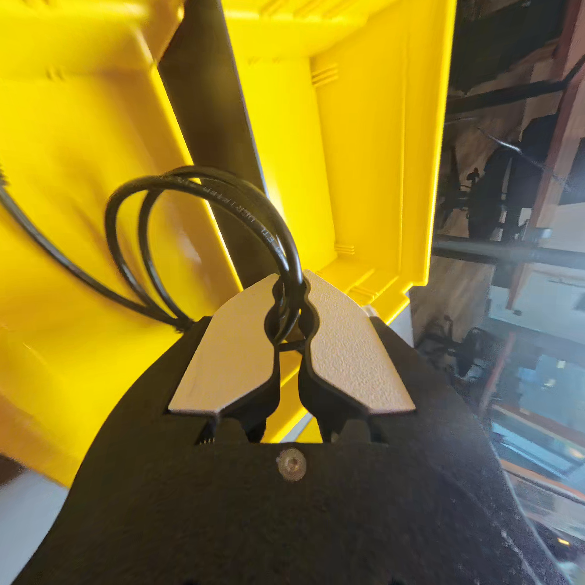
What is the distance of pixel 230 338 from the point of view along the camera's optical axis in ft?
0.280

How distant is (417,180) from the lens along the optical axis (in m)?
0.198

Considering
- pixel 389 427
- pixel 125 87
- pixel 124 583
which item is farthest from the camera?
pixel 125 87

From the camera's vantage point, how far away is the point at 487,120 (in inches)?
91.09

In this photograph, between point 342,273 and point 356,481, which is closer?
point 356,481

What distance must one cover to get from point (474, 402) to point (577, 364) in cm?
285.6

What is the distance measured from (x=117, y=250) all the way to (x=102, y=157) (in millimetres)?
51

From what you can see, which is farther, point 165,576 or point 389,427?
point 389,427

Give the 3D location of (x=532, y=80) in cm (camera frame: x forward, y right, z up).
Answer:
(249.9, 244.0, 215.8)

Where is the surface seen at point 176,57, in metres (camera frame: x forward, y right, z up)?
(0.119, -0.056, 0.113)

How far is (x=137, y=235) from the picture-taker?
0.158m

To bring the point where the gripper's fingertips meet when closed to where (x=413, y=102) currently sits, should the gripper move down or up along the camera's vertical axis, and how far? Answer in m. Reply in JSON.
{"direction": "up", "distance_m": 0.126}

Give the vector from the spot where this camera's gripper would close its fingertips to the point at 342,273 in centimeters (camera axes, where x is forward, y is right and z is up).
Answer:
(12.7, 5.6, 1.2)

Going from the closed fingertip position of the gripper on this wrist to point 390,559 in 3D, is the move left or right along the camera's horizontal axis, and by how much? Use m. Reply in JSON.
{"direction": "right", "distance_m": 0.016}

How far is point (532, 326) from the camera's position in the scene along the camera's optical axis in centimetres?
472.4

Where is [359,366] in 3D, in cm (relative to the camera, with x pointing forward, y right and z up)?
(7.5, 2.0, -2.3)

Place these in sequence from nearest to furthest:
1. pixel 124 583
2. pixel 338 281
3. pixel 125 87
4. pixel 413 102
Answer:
pixel 124 583 < pixel 125 87 < pixel 413 102 < pixel 338 281

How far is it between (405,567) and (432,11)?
0.242m

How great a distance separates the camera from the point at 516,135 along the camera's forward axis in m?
2.970

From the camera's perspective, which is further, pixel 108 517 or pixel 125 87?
pixel 125 87

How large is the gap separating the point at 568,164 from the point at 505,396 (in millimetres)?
3750

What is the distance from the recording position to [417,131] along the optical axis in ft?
0.594

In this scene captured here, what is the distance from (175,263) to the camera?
17.9 cm

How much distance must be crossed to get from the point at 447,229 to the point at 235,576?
2.832 metres

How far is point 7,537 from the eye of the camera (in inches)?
6.23

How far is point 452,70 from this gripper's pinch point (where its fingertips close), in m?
1.962

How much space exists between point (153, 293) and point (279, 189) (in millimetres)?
134
